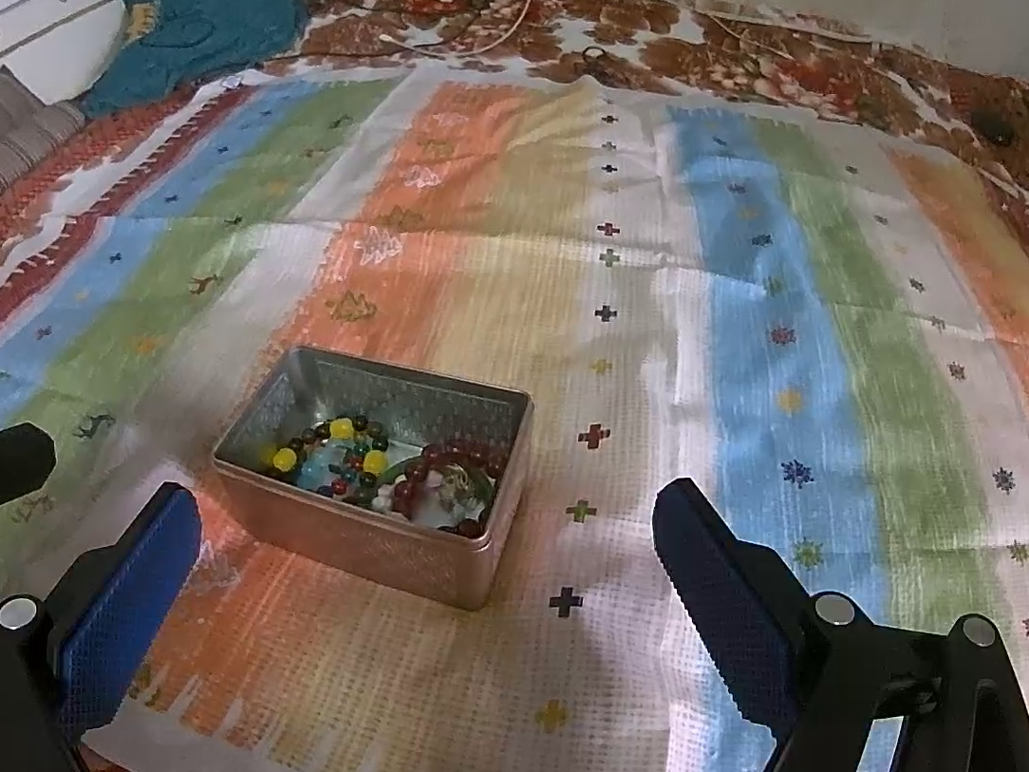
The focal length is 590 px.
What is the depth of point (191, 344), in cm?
40.9
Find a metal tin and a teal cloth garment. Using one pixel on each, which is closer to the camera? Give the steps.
Metal tin: at (313, 386), depth ≈ 33.9 cm
Teal cloth garment: at (213, 1), depth ≈ 92.4 cm
Compare the depths: 33.9 < 92.4
Closer to the camera: metal tin
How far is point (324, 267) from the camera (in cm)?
47.7
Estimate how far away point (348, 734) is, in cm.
20.7
